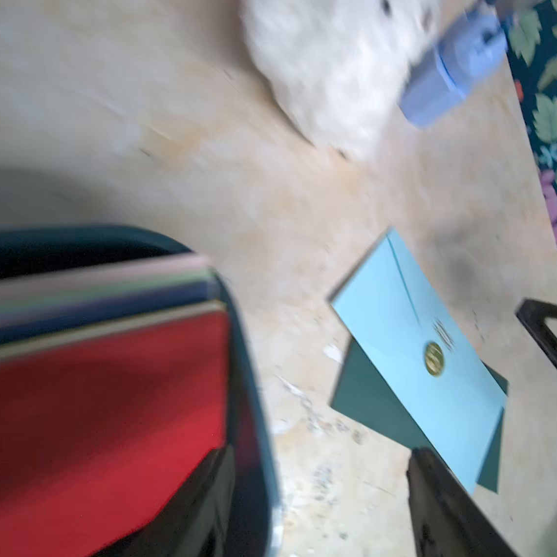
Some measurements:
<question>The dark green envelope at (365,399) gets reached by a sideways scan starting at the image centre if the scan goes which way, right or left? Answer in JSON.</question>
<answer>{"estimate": "right"}</answer>
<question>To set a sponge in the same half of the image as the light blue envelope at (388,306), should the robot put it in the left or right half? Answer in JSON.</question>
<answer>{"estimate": "right"}</answer>
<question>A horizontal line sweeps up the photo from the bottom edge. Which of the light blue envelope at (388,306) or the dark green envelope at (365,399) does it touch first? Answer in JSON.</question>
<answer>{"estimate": "the dark green envelope"}</answer>
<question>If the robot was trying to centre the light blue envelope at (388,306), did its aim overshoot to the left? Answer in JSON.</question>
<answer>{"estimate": "yes"}</answer>
